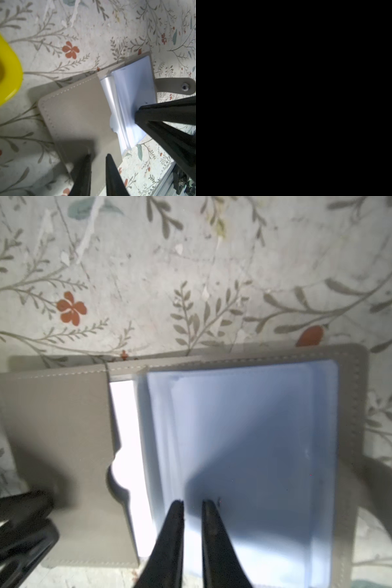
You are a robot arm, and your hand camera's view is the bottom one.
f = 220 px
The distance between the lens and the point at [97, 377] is 0.099 metres.
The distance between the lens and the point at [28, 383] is 0.105 metres.
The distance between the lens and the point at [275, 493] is 0.096 metres.
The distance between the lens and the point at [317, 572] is 0.102 metres.
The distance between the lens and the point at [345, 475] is 0.090 metres.
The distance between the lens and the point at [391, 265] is 0.073 metres.
